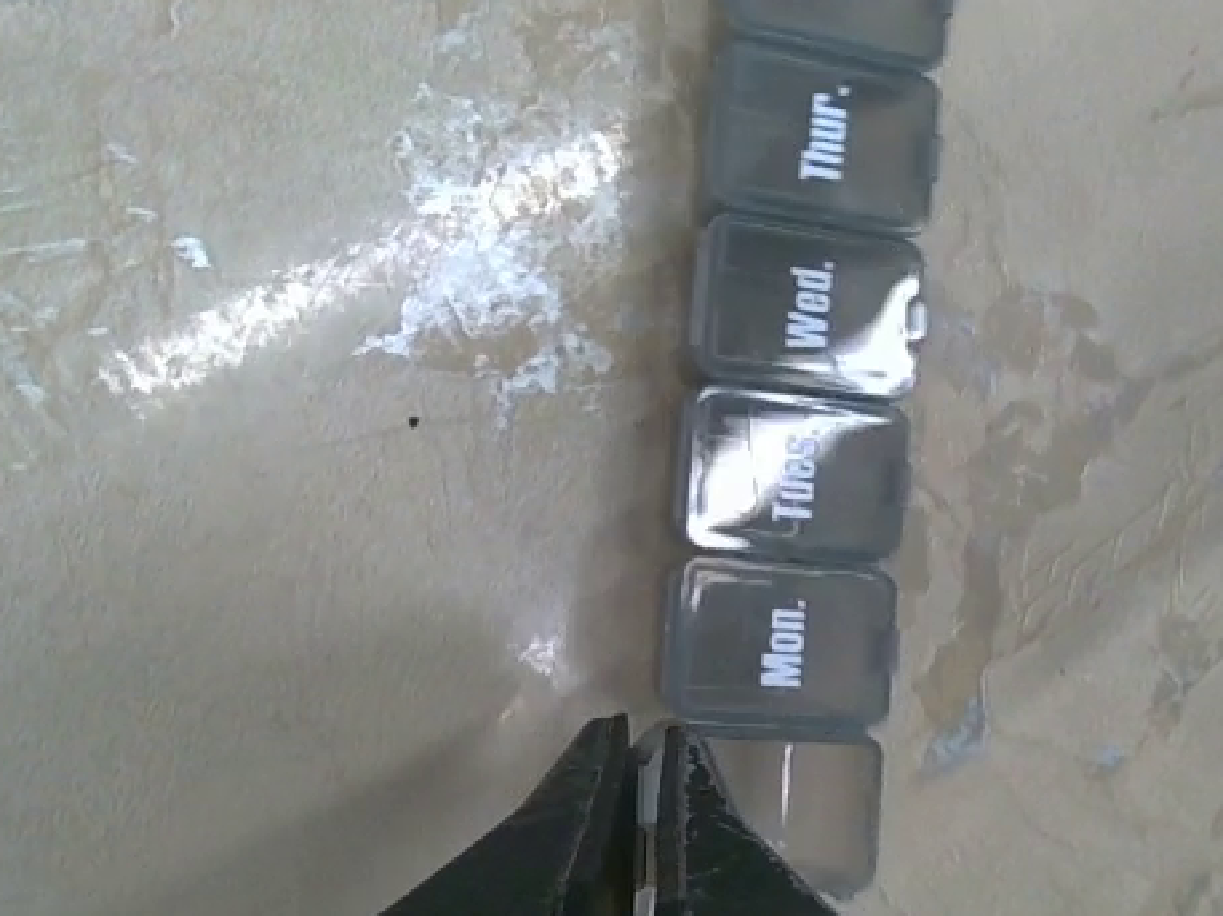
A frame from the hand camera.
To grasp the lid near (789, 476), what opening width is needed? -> To grasp the lid near (789, 476), the gripper must open about 2.8cm.
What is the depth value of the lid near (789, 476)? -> The lid near (789, 476) sits 18.2cm from the camera.
